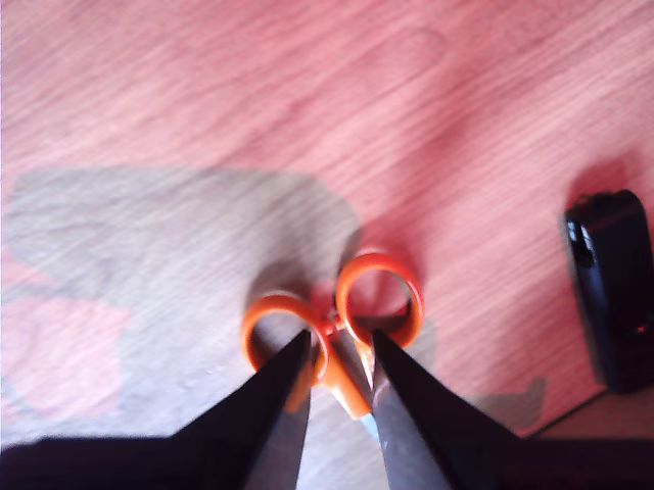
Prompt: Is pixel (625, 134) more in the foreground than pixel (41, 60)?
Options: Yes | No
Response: No

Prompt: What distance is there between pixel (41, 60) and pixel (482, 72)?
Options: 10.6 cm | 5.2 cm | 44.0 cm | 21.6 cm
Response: 10.6 cm

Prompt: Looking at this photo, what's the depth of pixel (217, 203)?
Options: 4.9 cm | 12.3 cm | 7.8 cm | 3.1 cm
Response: 12.3 cm

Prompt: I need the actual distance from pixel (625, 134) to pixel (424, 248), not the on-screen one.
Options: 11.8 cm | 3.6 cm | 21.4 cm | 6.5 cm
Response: 6.5 cm

